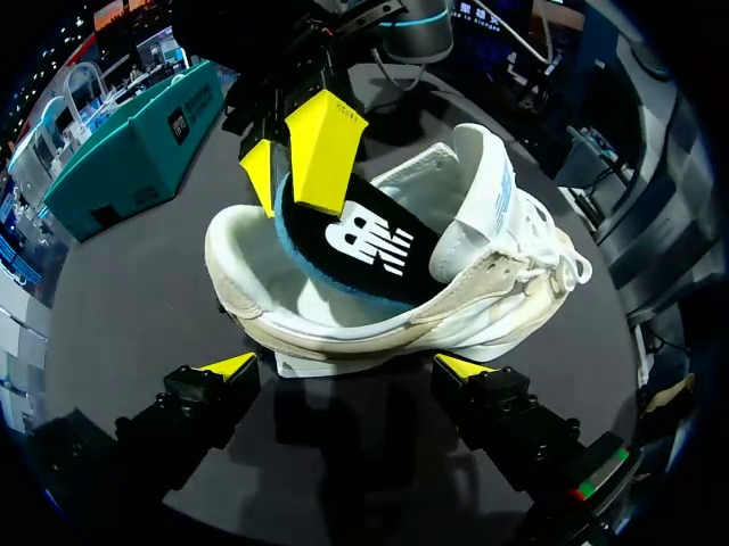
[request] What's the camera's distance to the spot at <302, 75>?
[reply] I'd say 0.079 meters.
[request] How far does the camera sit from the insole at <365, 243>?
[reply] Depth: 0.096 meters.
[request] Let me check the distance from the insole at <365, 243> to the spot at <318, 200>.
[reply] Approximately 0.028 meters.
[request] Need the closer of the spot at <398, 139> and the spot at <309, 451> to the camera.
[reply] The spot at <309, 451> is nearer.
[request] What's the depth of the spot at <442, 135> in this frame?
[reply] That's 0.327 meters.
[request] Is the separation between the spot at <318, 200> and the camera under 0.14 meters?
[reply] Yes
